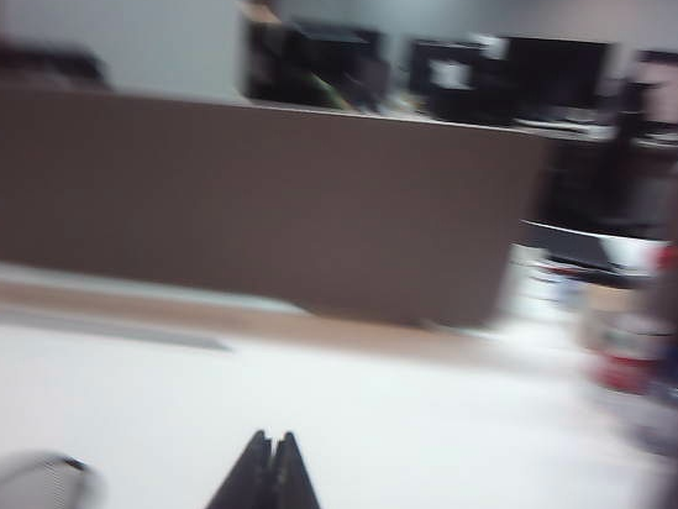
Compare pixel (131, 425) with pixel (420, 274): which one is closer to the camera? pixel (131, 425)
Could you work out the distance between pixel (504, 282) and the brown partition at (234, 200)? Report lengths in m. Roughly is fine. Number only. 0.44
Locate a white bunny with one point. no white bunny in this image
